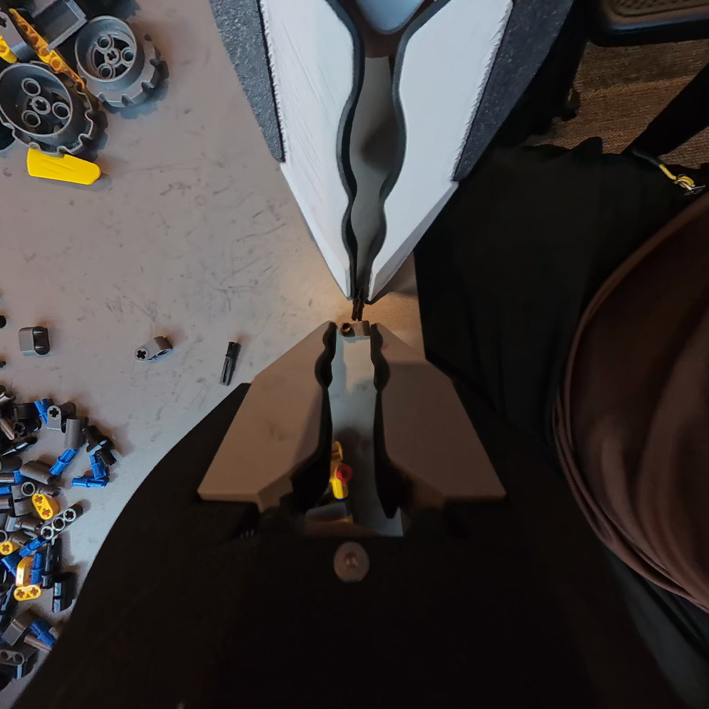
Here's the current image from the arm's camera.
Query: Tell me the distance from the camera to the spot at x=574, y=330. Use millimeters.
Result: It's about 235 mm away.
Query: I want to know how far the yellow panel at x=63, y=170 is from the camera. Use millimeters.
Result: 152 mm from the camera.
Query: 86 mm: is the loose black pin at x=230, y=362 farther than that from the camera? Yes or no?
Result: Yes
